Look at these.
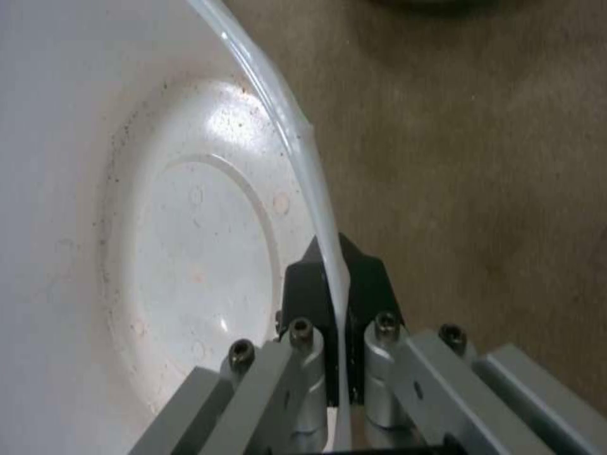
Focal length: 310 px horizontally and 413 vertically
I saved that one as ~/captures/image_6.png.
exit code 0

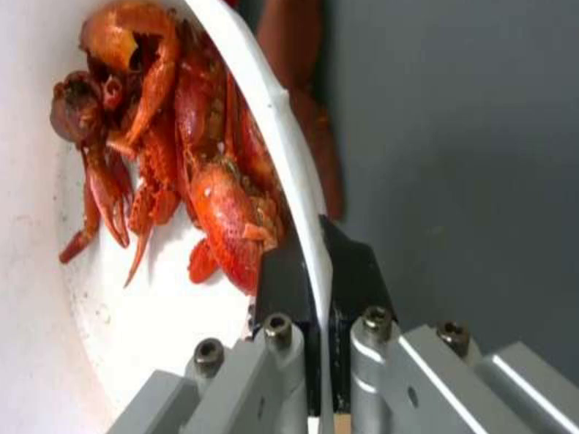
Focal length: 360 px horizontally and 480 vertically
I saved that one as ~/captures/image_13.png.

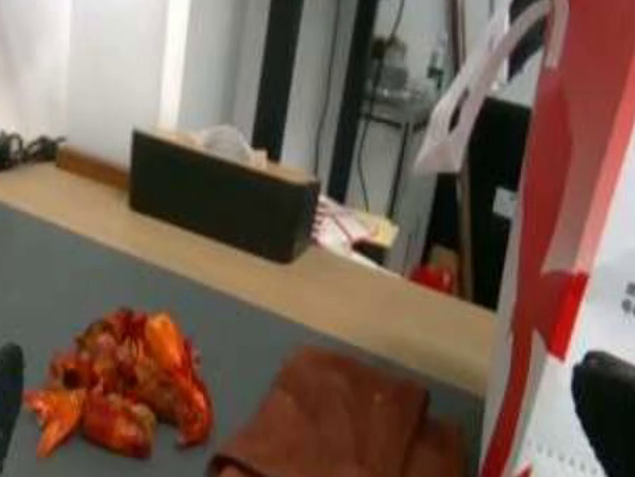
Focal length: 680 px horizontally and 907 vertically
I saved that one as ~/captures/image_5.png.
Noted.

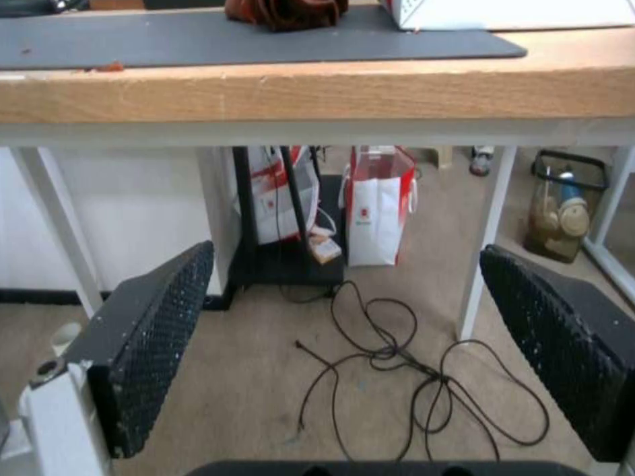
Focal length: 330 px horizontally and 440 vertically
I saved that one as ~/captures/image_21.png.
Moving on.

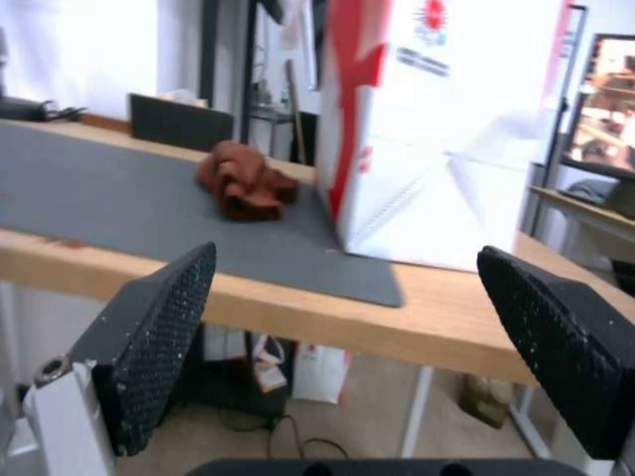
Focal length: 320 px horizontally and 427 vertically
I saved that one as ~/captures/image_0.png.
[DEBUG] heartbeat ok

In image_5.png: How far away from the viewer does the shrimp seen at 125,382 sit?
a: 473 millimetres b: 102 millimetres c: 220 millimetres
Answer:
a
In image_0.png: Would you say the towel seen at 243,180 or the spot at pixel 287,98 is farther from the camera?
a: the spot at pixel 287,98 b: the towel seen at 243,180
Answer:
a
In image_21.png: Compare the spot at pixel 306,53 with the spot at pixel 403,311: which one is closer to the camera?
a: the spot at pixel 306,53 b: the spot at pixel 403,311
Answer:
a
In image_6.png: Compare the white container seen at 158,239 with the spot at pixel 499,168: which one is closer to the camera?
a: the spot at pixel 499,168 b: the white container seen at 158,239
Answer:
b
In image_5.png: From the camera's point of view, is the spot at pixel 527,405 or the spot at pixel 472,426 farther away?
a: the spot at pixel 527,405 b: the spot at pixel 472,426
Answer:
b
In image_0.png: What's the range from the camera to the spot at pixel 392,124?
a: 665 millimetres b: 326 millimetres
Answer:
b
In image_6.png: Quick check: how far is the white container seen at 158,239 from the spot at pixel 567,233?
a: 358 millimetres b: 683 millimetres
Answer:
b
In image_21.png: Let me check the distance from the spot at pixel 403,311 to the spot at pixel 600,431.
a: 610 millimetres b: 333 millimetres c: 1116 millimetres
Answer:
c
